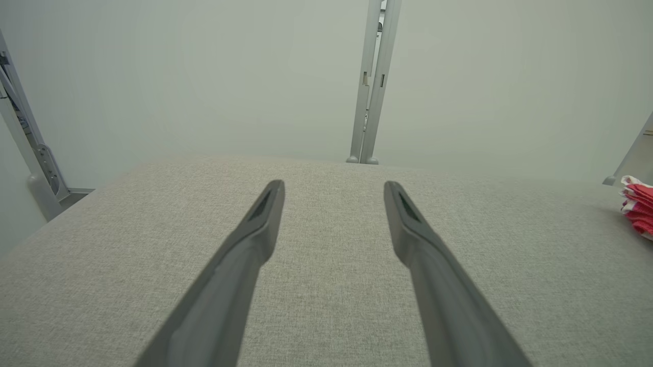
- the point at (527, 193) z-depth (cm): 42.2
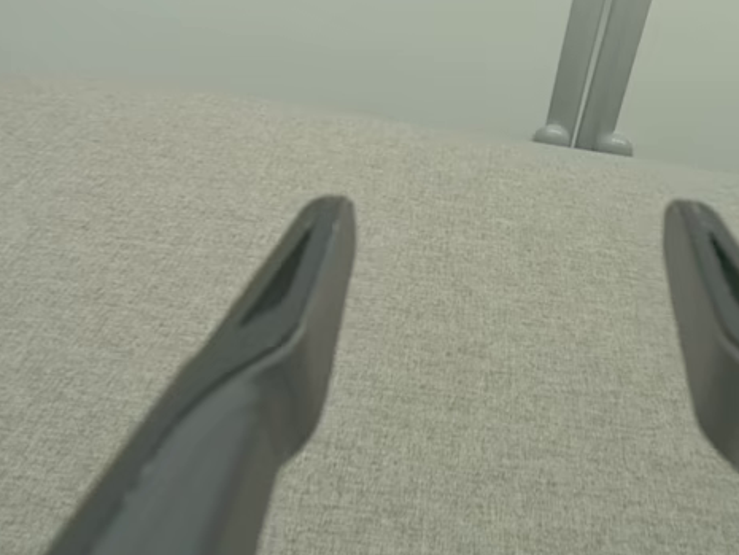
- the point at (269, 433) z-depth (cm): 8.2
